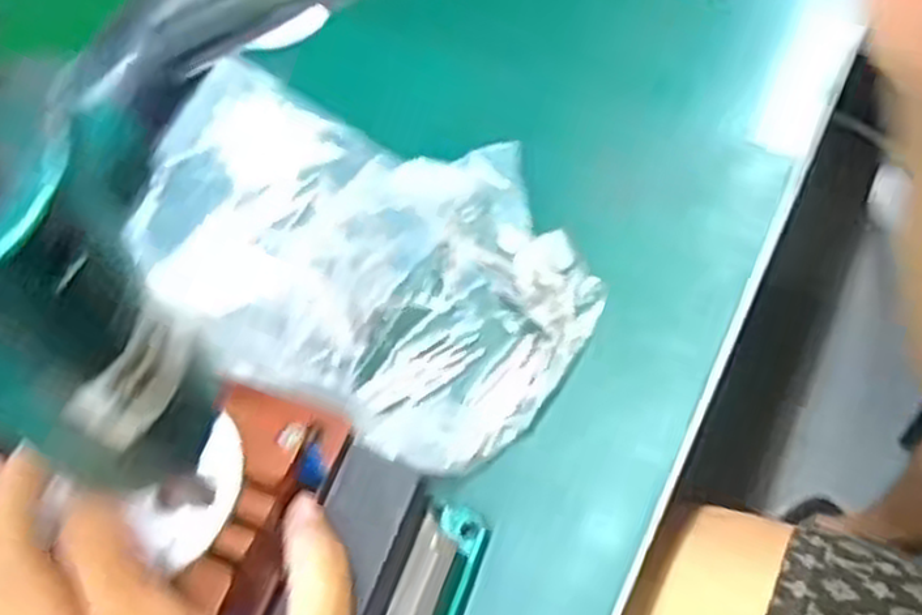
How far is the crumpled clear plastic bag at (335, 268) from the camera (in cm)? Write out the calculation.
Edge pixels: (156, 153), (575, 362)
Actual span ~ 22.3 cm
Apparent span = sqrt((575 - 156)**2 + (362 - 153)**2) = 468 px
Focal length ~ 980 px
Depth = focal length * actual span / apparent span = 980 * 22.3 / 468 = 46.7 cm
